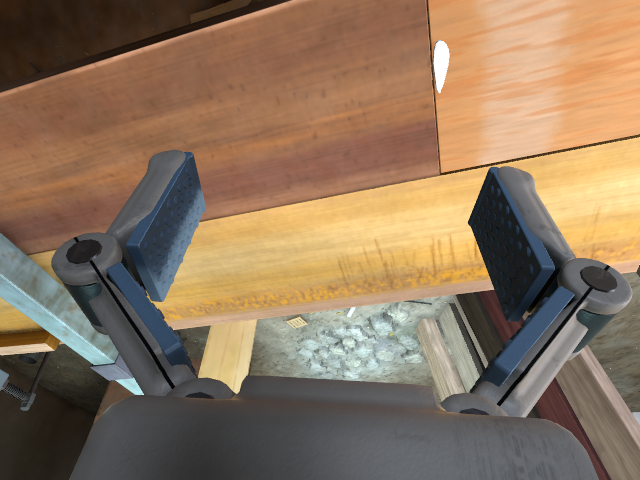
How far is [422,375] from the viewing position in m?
2.444

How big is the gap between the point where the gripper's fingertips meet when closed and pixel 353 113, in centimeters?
27.9

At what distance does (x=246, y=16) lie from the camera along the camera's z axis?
333 mm

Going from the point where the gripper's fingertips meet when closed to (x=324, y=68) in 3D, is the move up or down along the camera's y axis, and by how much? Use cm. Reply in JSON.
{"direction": "up", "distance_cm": 14.2}

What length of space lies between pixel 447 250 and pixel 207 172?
0.325 metres

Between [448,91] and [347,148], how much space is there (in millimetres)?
114

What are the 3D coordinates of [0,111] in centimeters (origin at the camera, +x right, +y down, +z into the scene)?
(-33.7, -13.5, 40.6)

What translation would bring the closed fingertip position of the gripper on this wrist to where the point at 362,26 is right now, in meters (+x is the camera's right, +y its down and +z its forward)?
(0.030, -0.166, 0.199)

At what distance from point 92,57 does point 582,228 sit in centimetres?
58.9

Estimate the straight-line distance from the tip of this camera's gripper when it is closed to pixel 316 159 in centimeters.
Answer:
30.4

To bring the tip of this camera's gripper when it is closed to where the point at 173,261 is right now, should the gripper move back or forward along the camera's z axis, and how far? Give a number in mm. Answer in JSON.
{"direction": "back", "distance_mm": 18}

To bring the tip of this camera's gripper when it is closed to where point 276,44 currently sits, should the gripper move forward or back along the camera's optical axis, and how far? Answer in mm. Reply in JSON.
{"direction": "forward", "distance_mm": 212}

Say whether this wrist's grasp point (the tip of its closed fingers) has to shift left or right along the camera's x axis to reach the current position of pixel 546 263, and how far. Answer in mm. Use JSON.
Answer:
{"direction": "right", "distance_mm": 49}

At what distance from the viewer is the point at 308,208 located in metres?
0.480

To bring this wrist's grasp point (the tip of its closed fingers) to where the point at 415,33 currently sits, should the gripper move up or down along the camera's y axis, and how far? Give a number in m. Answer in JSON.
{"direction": "up", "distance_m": 0.161}

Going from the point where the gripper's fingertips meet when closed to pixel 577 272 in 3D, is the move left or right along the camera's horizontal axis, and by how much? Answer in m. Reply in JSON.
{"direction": "right", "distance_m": 0.055}

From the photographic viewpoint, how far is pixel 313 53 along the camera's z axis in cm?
35.1

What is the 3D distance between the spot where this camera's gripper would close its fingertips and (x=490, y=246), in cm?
5.4

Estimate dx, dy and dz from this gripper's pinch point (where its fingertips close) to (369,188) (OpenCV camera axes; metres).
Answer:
(0.052, -0.042, 0.320)

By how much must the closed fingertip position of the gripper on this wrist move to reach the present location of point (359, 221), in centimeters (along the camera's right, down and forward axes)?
(4.4, -0.5, 35.7)
